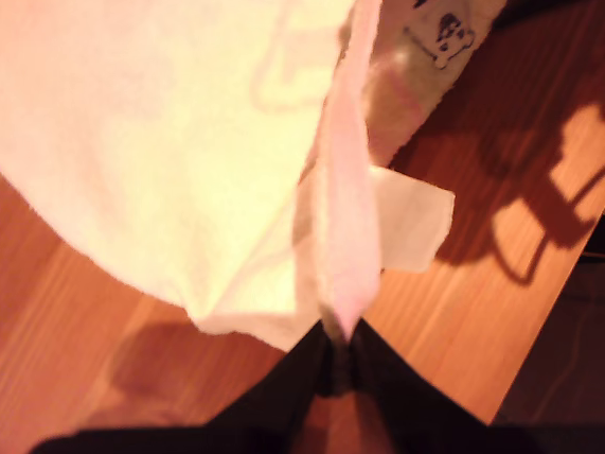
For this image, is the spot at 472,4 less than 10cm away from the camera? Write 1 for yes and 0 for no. 0
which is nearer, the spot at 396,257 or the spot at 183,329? The spot at 396,257.
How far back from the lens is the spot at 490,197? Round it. 23cm.
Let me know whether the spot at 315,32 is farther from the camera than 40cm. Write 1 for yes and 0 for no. 0
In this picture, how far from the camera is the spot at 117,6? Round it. 24cm.
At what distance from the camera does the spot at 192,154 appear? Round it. 24cm.
